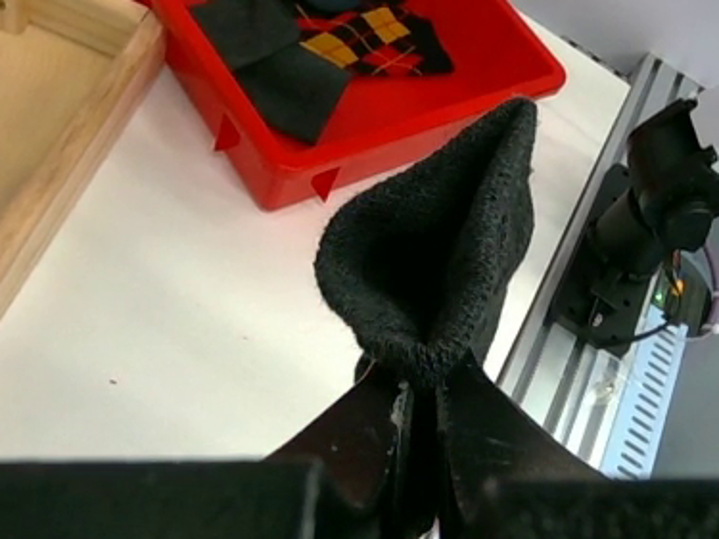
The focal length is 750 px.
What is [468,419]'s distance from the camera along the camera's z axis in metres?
0.092

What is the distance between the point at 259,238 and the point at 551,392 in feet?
0.774

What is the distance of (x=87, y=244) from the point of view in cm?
49.4

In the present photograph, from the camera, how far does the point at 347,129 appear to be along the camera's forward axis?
606 millimetres

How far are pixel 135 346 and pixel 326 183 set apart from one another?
0.168 meters

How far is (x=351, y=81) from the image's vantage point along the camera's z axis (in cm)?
63.4

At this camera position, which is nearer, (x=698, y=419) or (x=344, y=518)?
(x=344, y=518)

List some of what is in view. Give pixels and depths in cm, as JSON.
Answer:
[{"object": "sock", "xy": [430, 244], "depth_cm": 14.1}]

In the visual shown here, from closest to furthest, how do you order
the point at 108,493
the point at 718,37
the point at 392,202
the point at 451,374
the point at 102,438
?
the point at 108,493 < the point at 451,374 < the point at 392,202 < the point at 102,438 < the point at 718,37

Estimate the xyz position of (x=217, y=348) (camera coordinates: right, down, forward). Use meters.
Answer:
(-0.088, 0.049, 0.484)

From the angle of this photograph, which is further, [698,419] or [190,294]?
[698,419]

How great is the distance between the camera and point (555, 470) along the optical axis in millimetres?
75

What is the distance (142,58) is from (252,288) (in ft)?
0.573

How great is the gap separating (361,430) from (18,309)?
421 millimetres

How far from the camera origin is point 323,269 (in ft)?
0.440

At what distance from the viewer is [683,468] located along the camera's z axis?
54.1 cm

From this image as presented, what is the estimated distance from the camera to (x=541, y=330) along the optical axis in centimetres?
56.7

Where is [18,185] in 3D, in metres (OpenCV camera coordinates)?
(-0.216, -0.054, 0.495)
